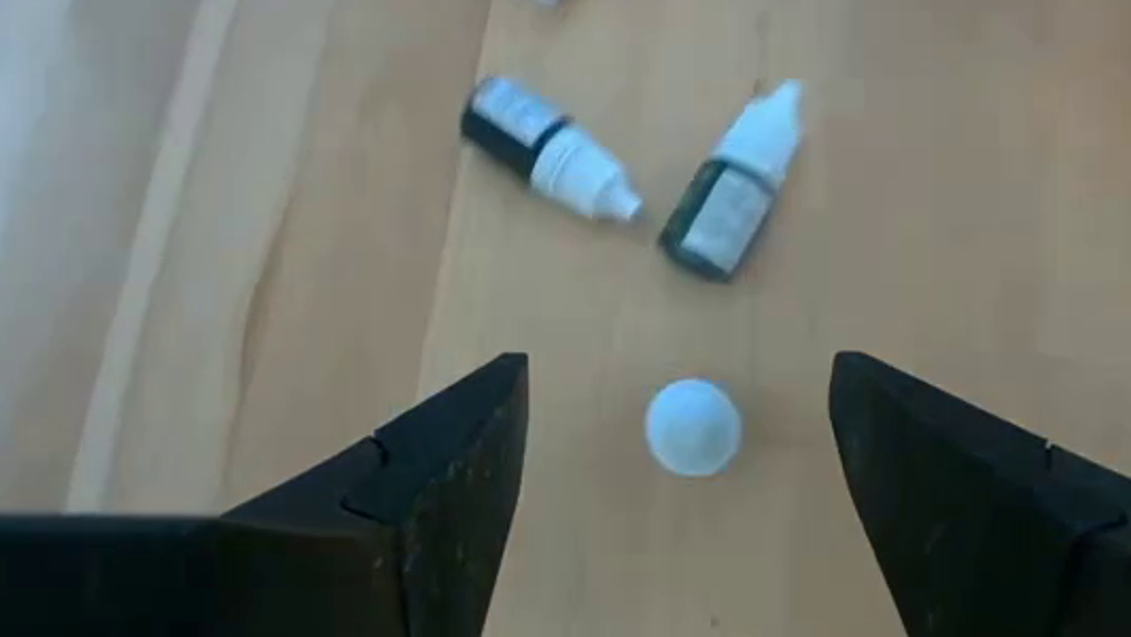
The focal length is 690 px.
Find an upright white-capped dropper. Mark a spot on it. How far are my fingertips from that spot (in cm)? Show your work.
Where the fingertips would meet: at (662, 385), depth ≈ 11.0 cm
Upright white-capped dropper: at (697, 427), depth ≈ 11.6 cm
Forward = object depth - fingertip depth = 11.6 - 11.0 = 0.6 cm
Right of the fingertips ≈ 0.6 cm
Down from the fingertips ≈ 0.8 cm
Straight-line distance = sqrt(forward^2 + right^2 + down^2) = sqrt(0.6^2 + 0.6^2 + 0.8^2) = 1.2 cm
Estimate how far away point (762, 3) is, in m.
0.174
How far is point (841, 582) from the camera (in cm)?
14.4
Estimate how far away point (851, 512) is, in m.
0.147
